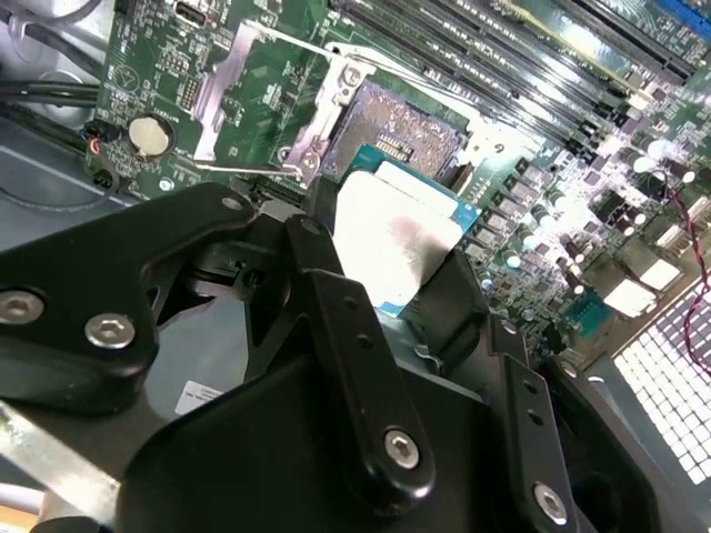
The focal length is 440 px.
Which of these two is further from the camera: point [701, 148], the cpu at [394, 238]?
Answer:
point [701, 148]
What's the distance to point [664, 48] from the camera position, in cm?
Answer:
19.5 cm
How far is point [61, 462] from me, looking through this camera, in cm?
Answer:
6.0 cm
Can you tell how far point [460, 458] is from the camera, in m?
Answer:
0.077 m
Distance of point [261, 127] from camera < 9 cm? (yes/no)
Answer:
no
